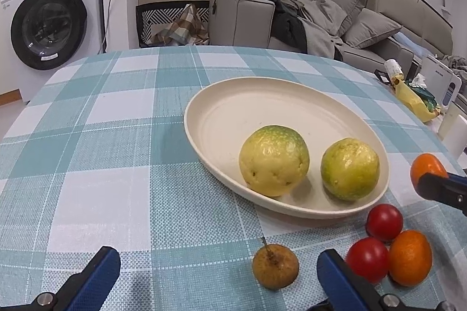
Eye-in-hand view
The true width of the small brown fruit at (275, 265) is 25 mm.
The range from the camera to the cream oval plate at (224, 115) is 234 mm.
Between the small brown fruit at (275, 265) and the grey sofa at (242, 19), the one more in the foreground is the small brown fruit.
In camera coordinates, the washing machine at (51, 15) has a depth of 860 mm.
